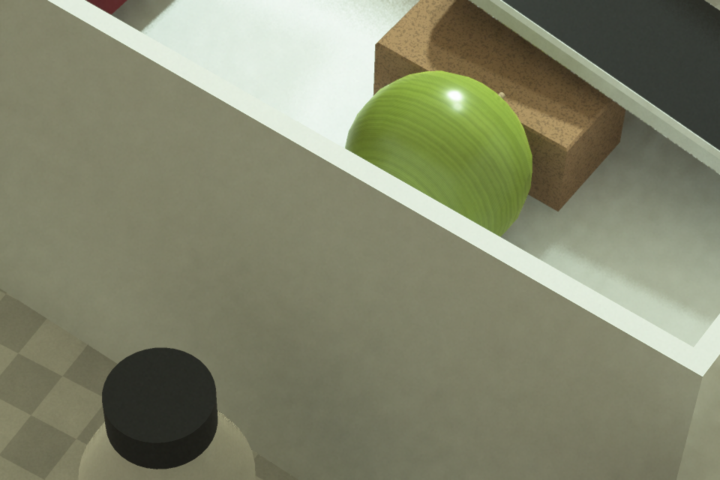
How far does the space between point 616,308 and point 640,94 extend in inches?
8.65

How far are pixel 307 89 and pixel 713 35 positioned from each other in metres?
0.15

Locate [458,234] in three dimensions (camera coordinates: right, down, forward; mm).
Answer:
(25, -1, 556)

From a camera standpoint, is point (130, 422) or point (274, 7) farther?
point (274, 7)

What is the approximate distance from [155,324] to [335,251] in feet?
0.39

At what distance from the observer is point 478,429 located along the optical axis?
614mm

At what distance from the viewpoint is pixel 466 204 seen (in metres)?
0.71

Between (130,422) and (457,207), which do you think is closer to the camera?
(130,422)

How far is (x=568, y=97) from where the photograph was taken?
0.76 metres

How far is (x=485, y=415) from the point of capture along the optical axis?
0.61 meters

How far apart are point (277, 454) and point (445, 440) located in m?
0.09

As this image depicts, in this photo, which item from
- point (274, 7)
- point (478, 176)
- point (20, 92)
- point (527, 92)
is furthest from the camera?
point (274, 7)

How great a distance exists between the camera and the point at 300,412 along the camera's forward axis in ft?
2.22

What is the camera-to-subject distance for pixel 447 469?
2.104ft

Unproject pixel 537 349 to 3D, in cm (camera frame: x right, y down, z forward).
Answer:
(4.6, 2.8, 56.8)

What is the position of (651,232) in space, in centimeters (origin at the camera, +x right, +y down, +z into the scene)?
(10.3, -0.3, 76.9)

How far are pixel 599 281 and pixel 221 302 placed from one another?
0.16m

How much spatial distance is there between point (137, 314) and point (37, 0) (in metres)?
0.13

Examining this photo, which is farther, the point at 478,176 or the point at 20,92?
the point at 478,176

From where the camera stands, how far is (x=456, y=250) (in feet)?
1.84

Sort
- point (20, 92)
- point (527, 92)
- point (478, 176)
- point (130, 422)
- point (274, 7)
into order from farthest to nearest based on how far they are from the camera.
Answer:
point (274, 7), point (527, 92), point (478, 176), point (20, 92), point (130, 422)

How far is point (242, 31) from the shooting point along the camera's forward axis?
824 mm

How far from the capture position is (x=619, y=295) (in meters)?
0.75
